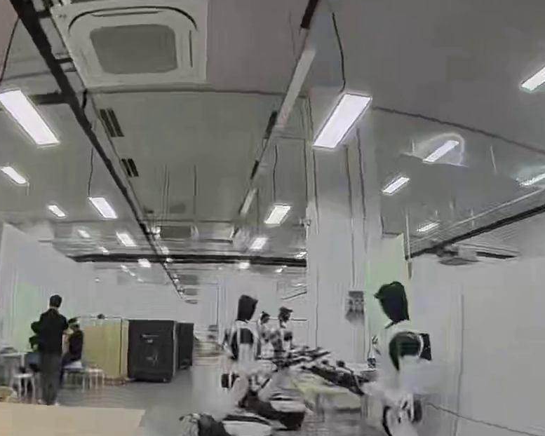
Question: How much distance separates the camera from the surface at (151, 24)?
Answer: 100.2 inches

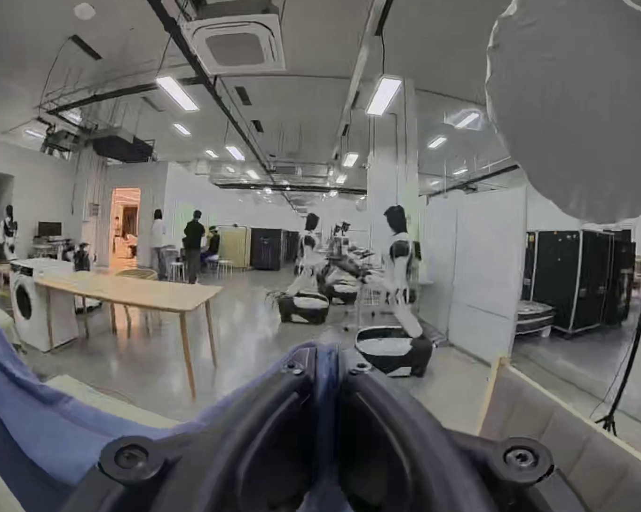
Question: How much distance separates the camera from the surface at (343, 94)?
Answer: 238.6 inches

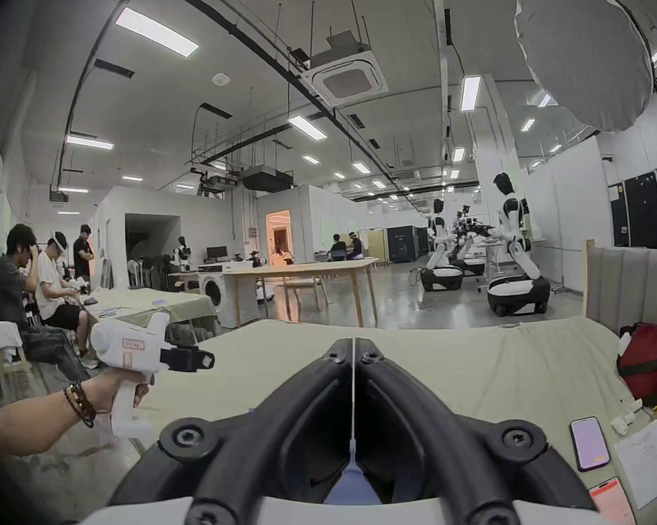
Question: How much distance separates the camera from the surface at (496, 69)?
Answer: 142.2 inches

